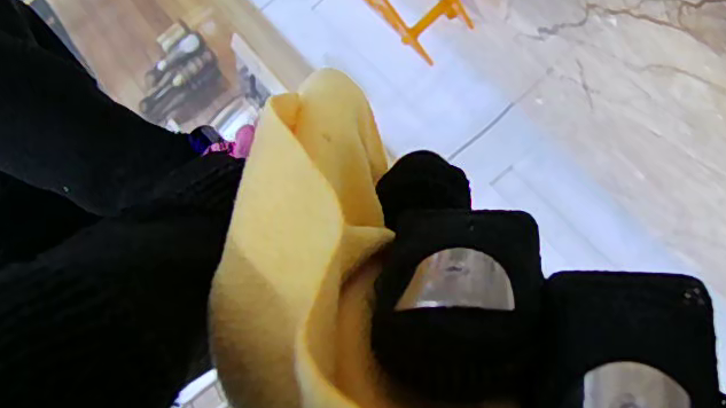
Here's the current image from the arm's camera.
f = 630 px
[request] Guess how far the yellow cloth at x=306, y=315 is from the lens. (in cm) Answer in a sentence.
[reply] The camera is separated from the yellow cloth at x=306, y=315 by 7.7 centimetres.
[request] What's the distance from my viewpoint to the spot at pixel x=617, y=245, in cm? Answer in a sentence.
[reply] The spot at pixel x=617, y=245 sits 51.4 centimetres from the camera.
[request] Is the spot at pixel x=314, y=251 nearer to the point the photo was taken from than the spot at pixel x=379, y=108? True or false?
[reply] true
